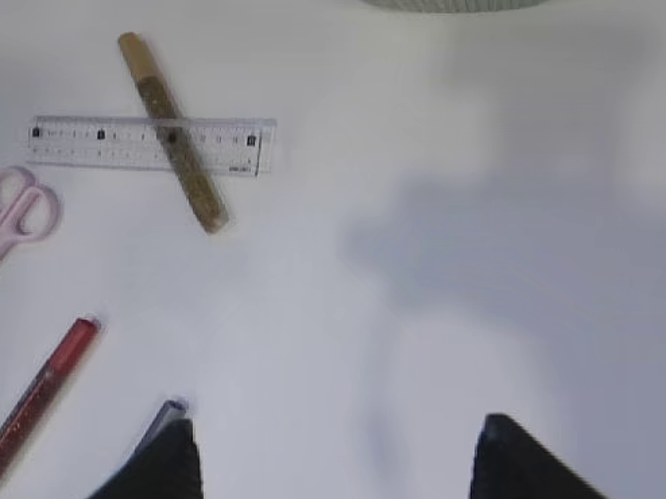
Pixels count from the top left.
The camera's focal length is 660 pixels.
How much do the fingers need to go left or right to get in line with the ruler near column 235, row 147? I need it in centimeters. left by 4.8 cm
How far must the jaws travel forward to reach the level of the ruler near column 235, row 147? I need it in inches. 10.3 in
